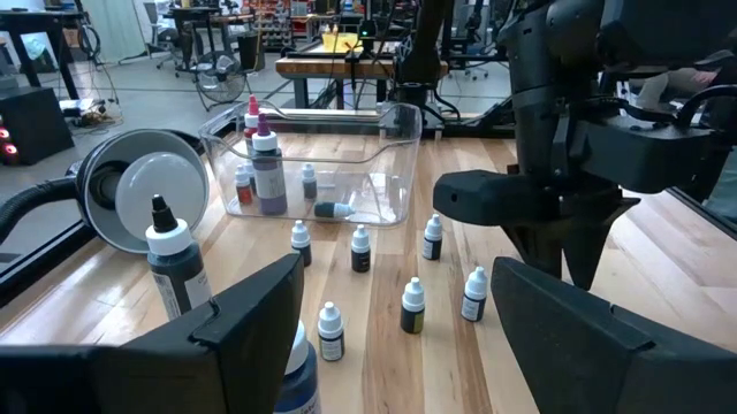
find the forward offset of the purple bottle at (x=267, y=166) from the fingertips along the tool axis
(in centimetres) A rough figure will do. Say it as you would aloud.
thirty-three centimetres

For alignment with the purple bottle at (x=267, y=166), is a rightward move of the end effector required?
no

